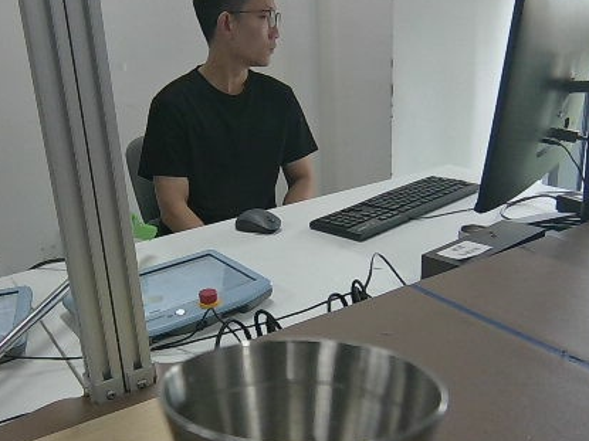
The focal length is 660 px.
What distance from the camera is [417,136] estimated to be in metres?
2.56

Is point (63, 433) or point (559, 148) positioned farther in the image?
point (559, 148)

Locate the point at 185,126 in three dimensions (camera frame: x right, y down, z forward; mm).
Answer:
(-293, -250, 1763)

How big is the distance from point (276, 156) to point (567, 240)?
3.403 feet

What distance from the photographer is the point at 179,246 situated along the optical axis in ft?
4.45

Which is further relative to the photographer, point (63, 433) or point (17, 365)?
point (17, 365)

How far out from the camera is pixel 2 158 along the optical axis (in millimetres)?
2335

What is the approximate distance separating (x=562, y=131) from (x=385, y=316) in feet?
2.03

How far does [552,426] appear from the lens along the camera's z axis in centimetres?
58.1

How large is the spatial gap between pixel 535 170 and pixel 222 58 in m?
0.91

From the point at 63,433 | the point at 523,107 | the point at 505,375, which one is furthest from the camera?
the point at 523,107

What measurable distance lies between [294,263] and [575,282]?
0.51m

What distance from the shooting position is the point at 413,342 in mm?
727

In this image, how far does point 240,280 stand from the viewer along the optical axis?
1.10m

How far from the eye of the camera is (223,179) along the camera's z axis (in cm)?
182.6

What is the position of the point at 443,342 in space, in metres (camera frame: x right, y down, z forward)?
(0.161, 0.133, 0.725)

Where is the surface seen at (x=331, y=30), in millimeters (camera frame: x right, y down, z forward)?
(138, -727, 2592)

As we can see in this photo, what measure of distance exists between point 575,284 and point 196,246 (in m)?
0.74

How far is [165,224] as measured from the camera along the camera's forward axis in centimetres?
178.1

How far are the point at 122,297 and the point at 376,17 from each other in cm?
201.5

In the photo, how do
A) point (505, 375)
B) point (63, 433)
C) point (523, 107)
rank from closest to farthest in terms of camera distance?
point (63, 433), point (505, 375), point (523, 107)

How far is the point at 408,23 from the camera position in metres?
2.40
